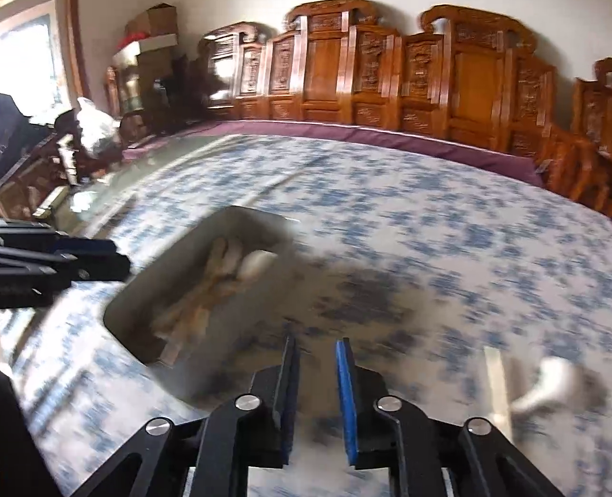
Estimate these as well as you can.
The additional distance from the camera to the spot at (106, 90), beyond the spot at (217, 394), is 130.4 cm.
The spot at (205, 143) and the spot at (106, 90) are 158.5 cm apart.
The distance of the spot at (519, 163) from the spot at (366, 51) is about 82.7 cm.
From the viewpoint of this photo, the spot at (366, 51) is 111.7 cm away.
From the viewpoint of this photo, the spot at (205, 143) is 81.6 cm away.
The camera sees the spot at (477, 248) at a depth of 33.7 cm.
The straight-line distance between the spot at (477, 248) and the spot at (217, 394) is 34.7 cm.
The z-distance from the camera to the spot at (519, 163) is 87.0 cm.
